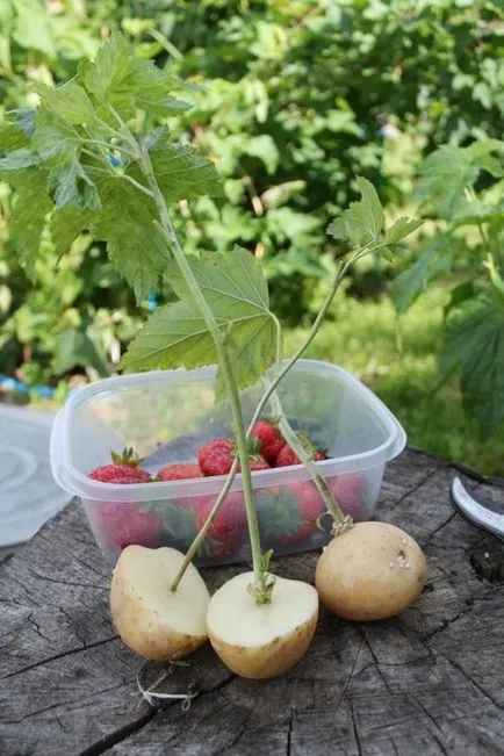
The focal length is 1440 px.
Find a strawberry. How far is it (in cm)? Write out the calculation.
Pixel: (225, 458)
Endpoints: (198, 456), (265, 460)
Size in the image = sqrt((265 - 198)**2 + (460 - 456)**2) = 67 px
Physical size ~ 3.4 cm
Distance = focal length * physical size / size in the image = 1440 * 3.4 / 67 = 73.1 cm
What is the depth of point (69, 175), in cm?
61.5
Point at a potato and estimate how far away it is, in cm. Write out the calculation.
Pixel: (158, 604)
Endpoints: (131, 546), (182, 655)
Size in the image = sqrt((182 - 131)**2 + (655 - 546)**2) = 120 px
Physical size ~ 5.2 cm
Distance = focal length * physical size / size in the image = 1440 * 5.2 / 120 = 62.4 cm
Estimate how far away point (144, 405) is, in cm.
82.7
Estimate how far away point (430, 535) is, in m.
0.748
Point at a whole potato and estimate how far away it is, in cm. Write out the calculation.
Pixel: (371, 571)
Endpoints: (317, 589), (423, 555)
Size in the image = sqrt((423 - 317)**2 + (589 - 555)**2) = 111 px
Physical size ~ 4.9 cm
Distance = focal length * physical size / size in the image = 1440 * 4.9 / 111 = 63.6 cm
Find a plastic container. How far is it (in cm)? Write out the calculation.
Pixel: (201, 419)
Endpoints: (51, 461), (403, 447)
Size in the image = sqrt((403 - 51)**2 + (461 - 447)**2) = 352 px
Physical size ~ 18.9 cm
Distance = focal length * physical size / size in the image = 1440 * 18.9 / 352 = 77.3 cm
